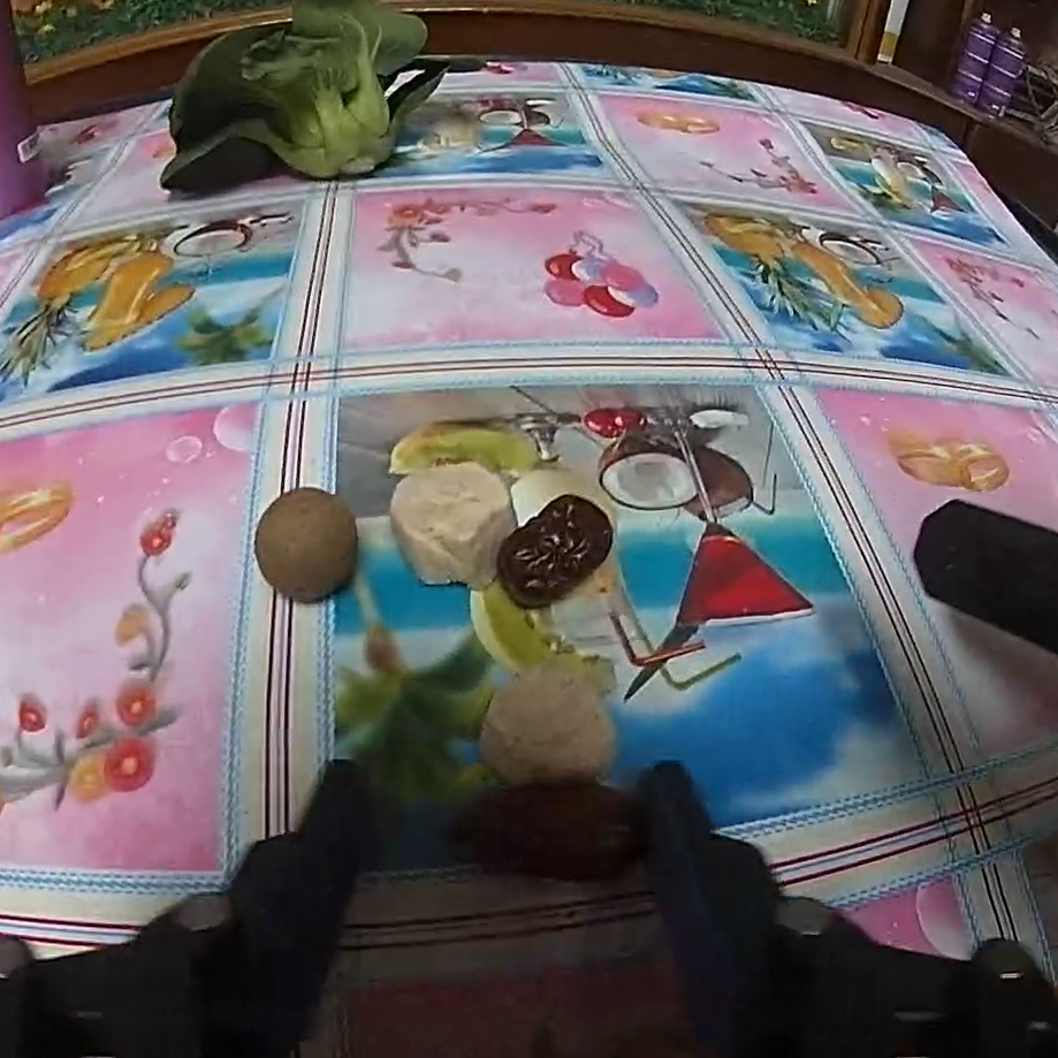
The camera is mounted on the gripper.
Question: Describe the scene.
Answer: A table is covered with a colourful cloth printed with pink and blue panels of fruit, drinks and flowers. A leafy green vegetable sits toward the back, with a brown ball, pale chunks and a dark glossy piece nearer the camera. Dark gripper fingers reach in from the bottom around a dark reddish-brown item.

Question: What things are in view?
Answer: Leafy green vegetable, brown ball, pale chunks, dark glossy piece, reddish-brown item, purple bottles, patterned tablecloth, gripper

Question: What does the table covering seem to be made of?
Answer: It looks like a smooth, printed plastic or vinyl sheet.

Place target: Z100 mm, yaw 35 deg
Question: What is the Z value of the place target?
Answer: Z100 mm

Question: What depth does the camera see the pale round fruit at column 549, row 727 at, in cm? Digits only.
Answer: 12.1

